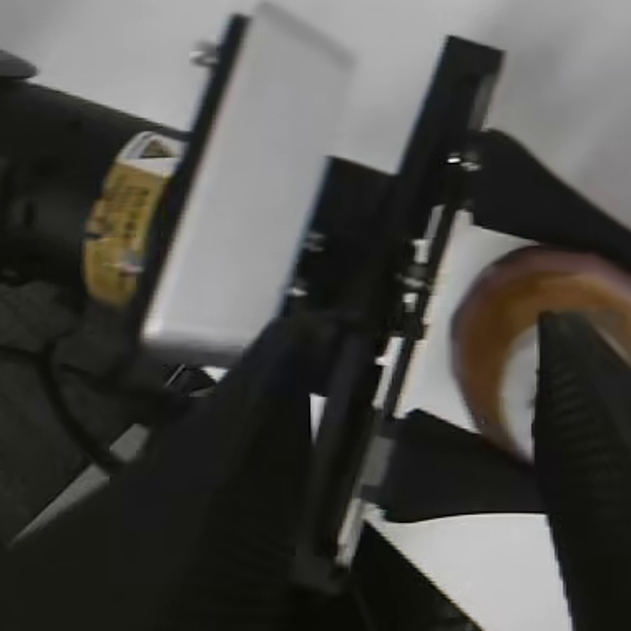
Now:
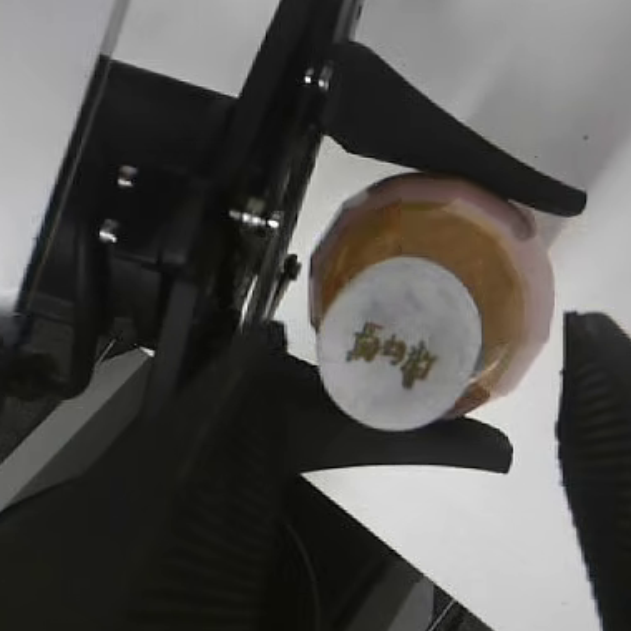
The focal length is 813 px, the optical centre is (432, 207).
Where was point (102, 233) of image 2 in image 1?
[294, 289]
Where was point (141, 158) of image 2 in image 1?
[324, 222]
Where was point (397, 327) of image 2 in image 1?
hidden
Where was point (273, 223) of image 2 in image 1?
[428, 286]
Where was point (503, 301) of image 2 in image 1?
out of view
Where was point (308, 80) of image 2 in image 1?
[452, 161]
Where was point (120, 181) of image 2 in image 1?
[310, 246]
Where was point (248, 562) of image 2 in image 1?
on the gripper
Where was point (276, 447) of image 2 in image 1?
on the gripper
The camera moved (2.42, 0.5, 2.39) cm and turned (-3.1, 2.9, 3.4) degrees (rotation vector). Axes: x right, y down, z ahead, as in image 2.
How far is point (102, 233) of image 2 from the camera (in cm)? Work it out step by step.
Match in image 1: (294, 289)
Lens distortion: small
With the camera's turn undone = (294, 289) rotated by (3.1, -2.9, -3.4) degrees = (256, 255)
Disparity in x = 256 - 102 = 154 px
Pixels from centre = 256 - 432 = -176 px
Depth = (focal length * move right - pixels from centre * move ahead) / disparity = (813 * 2.42 - (-176) * 2.39) / 154 = (1967.46 - (-420.64)) / 154 = 2388.1 / 154 = 15.5 cm
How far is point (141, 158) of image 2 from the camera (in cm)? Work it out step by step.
Match in image 1: (324, 222)
Lens distortion: small
With the camera's turn undone = (324, 222) rotated by (3.1, -2.9, -3.4) degrees = (282, 186)
Disparity in x = 282 - 141 = 141 px
Pixels from centre = 282 - 432 = -150 px
Depth = (focal length * move right - pixels from centre * move ahead) / disparity = (813 * 2.42 - (-150) * 2.39) / 141 = (1967.46 - (-358.5)) / 141 = 2325.96 / 141 = 16.5 cm
